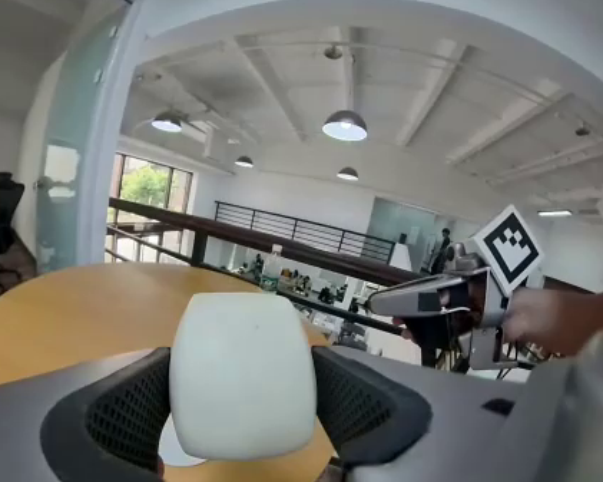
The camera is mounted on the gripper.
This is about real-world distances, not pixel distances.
> What's the length of the vector from the point at (317, 149) to the point at (374, 194)? Answer in a sentence.
The point at (317, 149) and the point at (374, 194) sit about 2.2 meters from each other.
> is the camera less than 3 meters away from the point at (227, 136)
no
> distance from camera to the point at (353, 151)? Answer in a sentence.
The z-distance from the camera to the point at (353, 151) is 6.4 meters.
> what depth is the point at (374, 194) at
Answer in a sentence.
From the lens, the point at (374, 194) is about 6.5 meters away.
